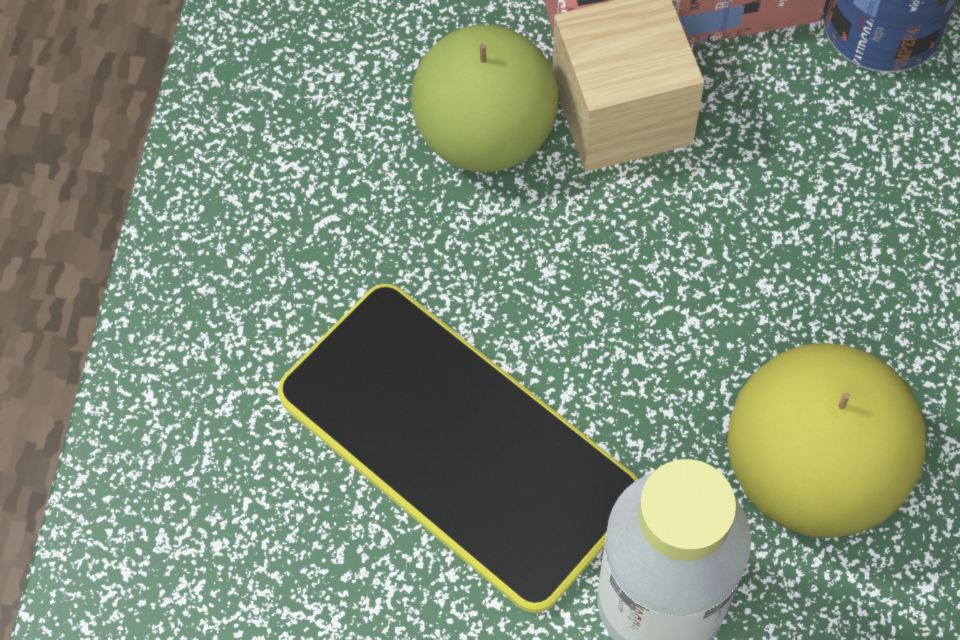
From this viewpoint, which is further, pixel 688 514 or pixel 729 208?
pixel 729 208

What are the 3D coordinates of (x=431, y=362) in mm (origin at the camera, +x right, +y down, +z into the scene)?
(-19, 17, 662)

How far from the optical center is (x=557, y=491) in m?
0.637

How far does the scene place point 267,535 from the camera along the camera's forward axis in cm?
64.1

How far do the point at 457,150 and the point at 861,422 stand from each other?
200 millimetres

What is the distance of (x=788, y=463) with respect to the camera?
58.8cm

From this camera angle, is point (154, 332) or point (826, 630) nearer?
point (826, 630)

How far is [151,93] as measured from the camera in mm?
1617

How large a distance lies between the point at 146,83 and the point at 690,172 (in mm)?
1022

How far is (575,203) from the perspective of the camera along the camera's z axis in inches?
27.57

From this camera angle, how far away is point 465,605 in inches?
24.71

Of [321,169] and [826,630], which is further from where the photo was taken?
[321,169]

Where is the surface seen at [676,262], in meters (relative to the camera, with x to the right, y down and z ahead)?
(0.082, -0.024, 0.687)

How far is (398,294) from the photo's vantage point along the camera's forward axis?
67.5 cm

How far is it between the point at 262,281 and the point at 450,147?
0.097 meters

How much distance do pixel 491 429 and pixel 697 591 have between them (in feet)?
0.442

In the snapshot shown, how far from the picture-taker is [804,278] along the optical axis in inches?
26.89

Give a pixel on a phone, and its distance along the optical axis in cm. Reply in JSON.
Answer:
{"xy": [458, 445], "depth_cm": 64.6}

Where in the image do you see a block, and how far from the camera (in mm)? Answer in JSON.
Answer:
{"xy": [626, 80], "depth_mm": 668}
